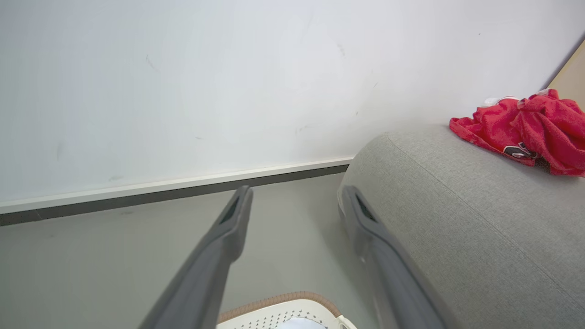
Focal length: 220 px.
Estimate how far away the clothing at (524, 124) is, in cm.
38.3
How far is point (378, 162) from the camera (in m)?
0.478
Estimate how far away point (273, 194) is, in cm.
74.2
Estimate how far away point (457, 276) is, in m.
0.344
